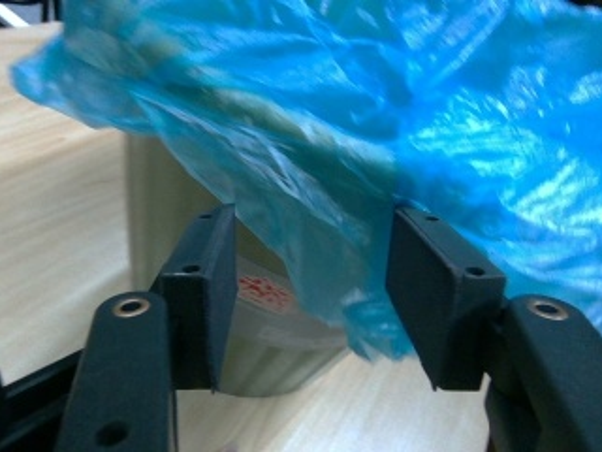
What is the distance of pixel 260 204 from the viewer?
10.6 centimetres

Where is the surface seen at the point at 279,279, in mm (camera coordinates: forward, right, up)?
(157, -9, -21)

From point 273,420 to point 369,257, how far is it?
17.4 centimetres

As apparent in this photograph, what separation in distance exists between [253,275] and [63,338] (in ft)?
0.496

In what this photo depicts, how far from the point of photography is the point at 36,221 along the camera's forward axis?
28.0cm

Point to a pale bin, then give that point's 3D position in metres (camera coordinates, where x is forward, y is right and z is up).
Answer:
(160, 202), at (0.171, -0.060, 0.010)

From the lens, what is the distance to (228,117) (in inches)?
4.35

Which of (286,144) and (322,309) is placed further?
(322,309)

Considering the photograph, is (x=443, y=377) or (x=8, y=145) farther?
(x=8, y=145)

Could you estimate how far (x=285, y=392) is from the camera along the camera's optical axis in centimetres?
25.6

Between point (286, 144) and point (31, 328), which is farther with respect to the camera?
point (31, 328)

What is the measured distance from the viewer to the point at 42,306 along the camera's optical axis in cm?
24.3

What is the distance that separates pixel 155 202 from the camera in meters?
0.173

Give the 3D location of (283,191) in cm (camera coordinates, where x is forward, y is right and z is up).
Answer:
(10.0, -0.5, 0.9)

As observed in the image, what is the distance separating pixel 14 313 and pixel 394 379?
252 millimetres

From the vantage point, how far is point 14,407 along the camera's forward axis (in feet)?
0.191

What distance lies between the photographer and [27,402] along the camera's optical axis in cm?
6.0

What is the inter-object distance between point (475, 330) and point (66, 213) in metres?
0.299
